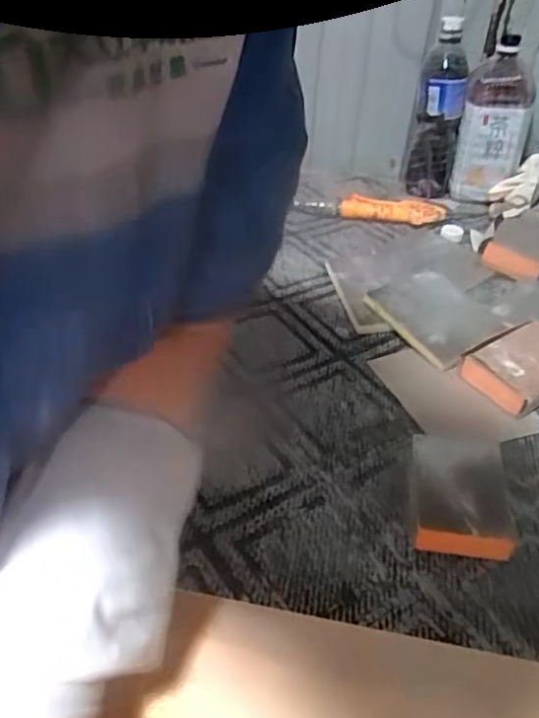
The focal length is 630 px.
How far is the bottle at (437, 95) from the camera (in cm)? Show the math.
Opposite edges: (457, 14), (421, 197)
Actual size ≈ 26.6 cm
Size in the image = √((457 − 421)² + (197 − 14)²) = 187 px
Depth = focal length × actual size / size in the image = 630 × 26.6 / 187 = 89.6 cm
